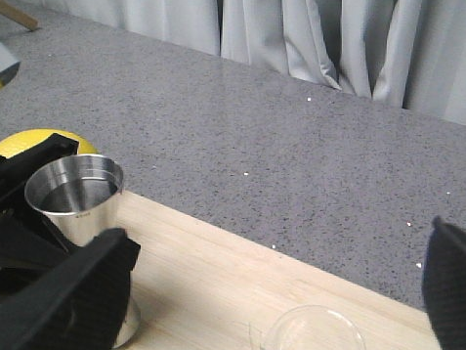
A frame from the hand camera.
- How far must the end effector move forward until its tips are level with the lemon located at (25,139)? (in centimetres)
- Approx. 25.5cm.
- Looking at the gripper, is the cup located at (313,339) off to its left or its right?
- Right.
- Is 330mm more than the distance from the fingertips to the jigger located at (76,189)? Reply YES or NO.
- YES.
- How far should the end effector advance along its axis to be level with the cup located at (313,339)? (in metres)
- Approx. 0.143m.
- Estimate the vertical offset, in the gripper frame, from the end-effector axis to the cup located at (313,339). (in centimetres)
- Down: 16.4cm.
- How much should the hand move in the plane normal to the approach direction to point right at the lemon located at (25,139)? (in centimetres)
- Left: 20.0cm / down: 6.9cm.
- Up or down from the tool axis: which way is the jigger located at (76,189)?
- Down.
